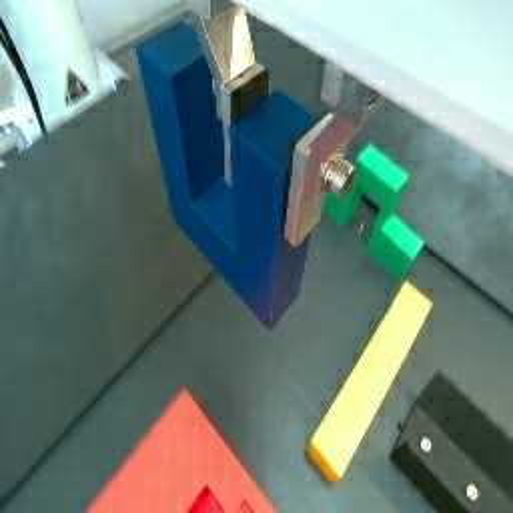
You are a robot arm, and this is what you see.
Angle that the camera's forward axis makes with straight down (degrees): 36 deg
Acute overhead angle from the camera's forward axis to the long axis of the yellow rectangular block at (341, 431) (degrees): 40 deg
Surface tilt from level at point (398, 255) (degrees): 89 deg
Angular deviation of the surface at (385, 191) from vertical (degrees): 2 deg
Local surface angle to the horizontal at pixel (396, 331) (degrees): 1 deg
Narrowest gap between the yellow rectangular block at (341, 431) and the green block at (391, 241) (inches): 1.1 inches
